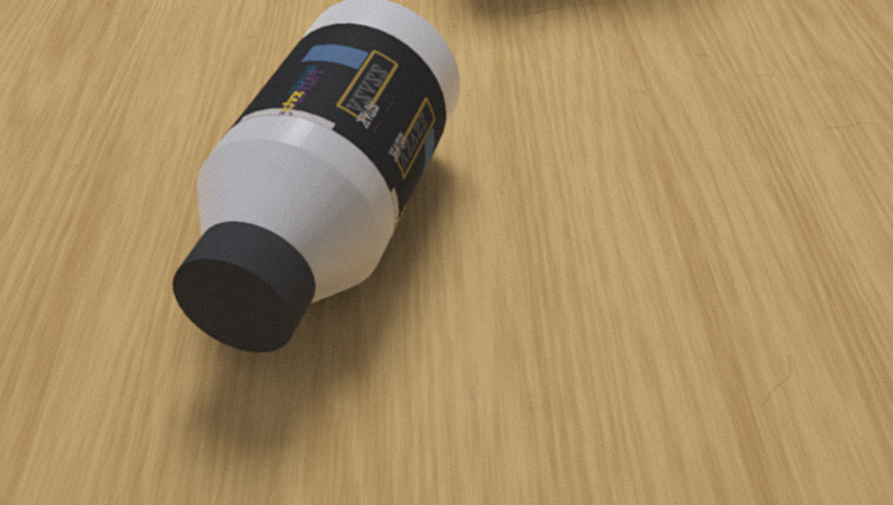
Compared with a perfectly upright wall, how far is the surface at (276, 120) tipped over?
82 degrees
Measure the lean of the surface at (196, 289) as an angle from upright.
0 degrees
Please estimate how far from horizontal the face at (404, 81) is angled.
45 degrees
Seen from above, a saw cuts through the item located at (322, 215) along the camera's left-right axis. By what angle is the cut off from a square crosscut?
17 degrees
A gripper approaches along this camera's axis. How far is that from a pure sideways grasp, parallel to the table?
43 degrees
